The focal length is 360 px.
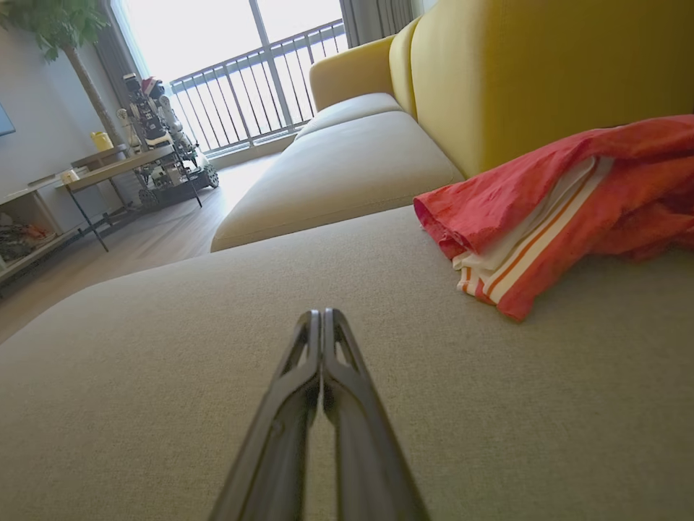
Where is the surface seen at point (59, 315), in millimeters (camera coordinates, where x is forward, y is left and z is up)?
(512, 443, -85)

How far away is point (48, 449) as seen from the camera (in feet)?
0.858

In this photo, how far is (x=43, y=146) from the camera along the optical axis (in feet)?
8.490

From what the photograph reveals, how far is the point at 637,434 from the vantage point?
0.585 feet

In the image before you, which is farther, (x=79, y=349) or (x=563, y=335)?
(x=79, y=349)

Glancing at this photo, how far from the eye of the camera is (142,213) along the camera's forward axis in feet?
9.615

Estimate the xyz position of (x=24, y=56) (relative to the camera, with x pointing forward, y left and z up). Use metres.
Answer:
(2.500, 2.524, 1.603)

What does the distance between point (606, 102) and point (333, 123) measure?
1303 millimetres

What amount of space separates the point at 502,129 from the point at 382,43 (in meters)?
2.140

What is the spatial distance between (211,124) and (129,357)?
4.019m

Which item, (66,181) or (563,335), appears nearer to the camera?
(563,335)

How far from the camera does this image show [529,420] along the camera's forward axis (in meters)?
0.197

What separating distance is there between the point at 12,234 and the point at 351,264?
2800 millimetres

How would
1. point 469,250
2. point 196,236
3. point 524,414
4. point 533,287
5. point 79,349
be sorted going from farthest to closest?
point 196,236 > point 79,349 > point 469,250 > point 533,287 > point 524,414

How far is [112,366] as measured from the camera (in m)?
0.334

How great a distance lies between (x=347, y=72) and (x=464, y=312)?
8.609ft

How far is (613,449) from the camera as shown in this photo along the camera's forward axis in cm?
17.6

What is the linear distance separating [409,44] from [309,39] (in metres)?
2.340

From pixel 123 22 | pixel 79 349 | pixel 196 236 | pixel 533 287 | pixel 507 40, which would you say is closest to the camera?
pixel 533 287

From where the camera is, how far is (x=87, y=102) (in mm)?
3039

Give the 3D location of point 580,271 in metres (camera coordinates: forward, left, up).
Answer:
(0.279, -0.173, -0.008)

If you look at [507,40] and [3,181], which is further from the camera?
[3,181]

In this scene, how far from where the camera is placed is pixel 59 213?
229.5 centimetres
